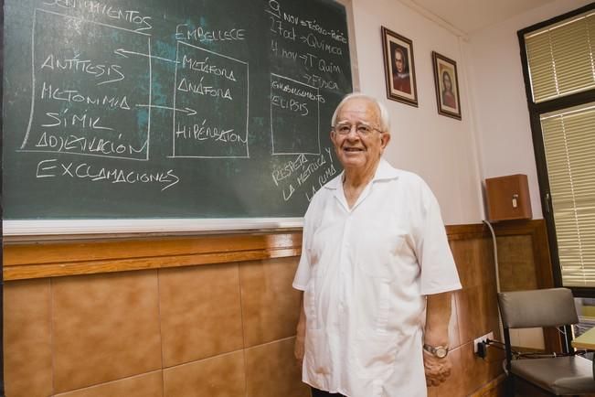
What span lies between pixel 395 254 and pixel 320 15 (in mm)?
1421

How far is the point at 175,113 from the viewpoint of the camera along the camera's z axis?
4.66 feet

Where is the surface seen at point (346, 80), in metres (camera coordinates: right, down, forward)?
(0.28, -0.67, 2.15)

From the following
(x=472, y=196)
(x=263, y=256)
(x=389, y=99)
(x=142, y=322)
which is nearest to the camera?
(x=142, y=322)

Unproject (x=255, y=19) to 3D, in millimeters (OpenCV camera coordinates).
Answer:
(-190, -807, 1728)

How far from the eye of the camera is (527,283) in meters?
2.93

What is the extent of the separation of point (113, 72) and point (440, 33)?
267 centimetres

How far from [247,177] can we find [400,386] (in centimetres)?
96

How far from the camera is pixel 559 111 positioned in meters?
2.91

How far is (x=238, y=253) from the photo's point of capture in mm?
1500

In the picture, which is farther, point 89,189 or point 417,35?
point 417,35

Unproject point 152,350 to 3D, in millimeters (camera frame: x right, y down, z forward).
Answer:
(-481, 504, 1267)

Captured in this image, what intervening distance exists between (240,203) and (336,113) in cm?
53

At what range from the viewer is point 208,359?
1395 mm

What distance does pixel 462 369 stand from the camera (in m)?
2.55

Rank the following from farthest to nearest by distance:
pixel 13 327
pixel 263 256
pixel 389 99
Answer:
pixel 389 99 → pixel 263 256 → pixel 13 327

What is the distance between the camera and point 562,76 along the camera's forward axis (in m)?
2.90

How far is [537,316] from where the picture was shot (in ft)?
8.05

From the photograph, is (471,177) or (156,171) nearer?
(156,171)

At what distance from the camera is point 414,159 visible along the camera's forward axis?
2.62 m

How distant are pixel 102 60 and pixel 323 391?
53.2 inches

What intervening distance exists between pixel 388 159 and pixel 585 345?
1330 millimetres

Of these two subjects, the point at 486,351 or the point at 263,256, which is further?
the point at 486,351
